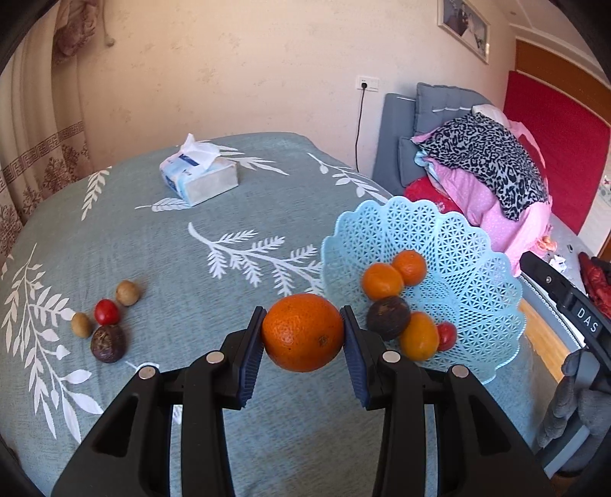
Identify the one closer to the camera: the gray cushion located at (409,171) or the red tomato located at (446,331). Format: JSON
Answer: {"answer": "red tomato"}
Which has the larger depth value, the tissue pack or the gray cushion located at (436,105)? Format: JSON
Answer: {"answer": "gray cushion"}
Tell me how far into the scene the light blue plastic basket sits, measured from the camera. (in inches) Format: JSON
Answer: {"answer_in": 8.6}
